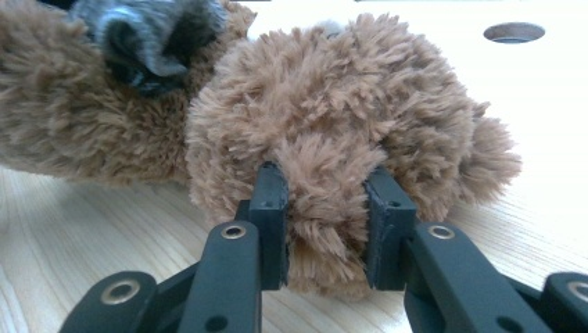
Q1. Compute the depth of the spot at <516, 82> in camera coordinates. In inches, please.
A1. around 9.4in

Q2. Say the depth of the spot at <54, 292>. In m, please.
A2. around 0.186m

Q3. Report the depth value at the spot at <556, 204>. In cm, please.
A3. around 15.8cm

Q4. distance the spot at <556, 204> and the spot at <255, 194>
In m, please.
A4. around 0.169m

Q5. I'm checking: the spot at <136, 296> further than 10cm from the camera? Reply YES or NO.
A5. NO

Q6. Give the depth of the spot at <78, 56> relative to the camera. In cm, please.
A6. around 15.4cm

